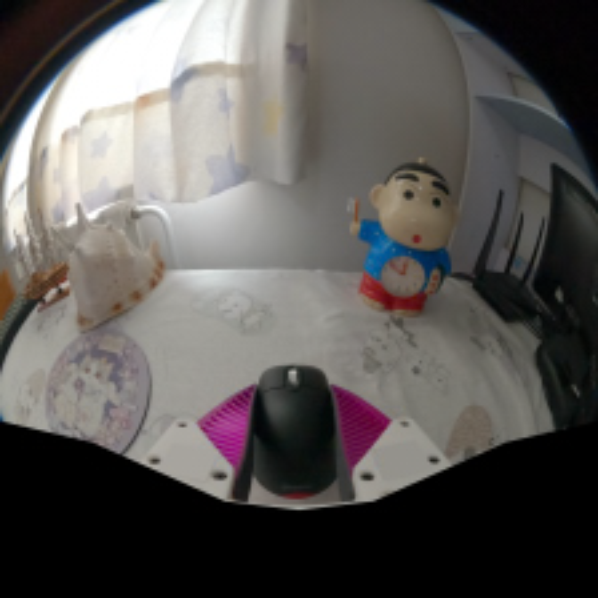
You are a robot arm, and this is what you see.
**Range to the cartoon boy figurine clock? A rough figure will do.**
244 mm from the camera.

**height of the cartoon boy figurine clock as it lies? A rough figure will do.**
Its top is 208 mm up.

